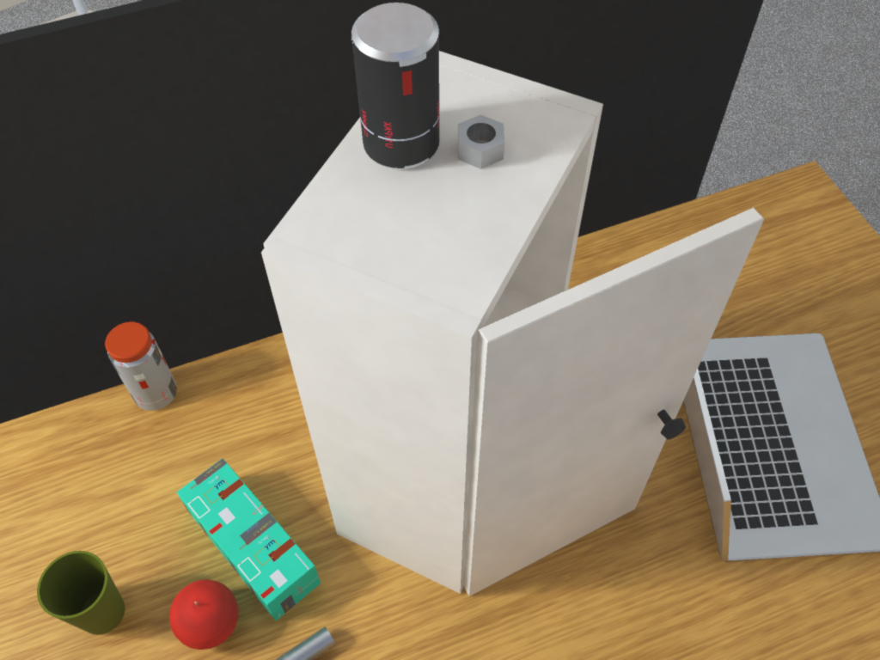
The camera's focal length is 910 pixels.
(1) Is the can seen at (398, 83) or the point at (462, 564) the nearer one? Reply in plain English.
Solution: The can seen at (398, 83), I think.
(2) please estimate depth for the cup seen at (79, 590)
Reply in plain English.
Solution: Somewhere near 115.5 centimetres.
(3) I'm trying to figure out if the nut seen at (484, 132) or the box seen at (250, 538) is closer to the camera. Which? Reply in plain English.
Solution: The nut.
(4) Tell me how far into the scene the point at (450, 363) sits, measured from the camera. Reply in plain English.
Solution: I'd estimate 72.1 centimetres.
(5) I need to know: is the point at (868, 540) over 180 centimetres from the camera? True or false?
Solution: False.
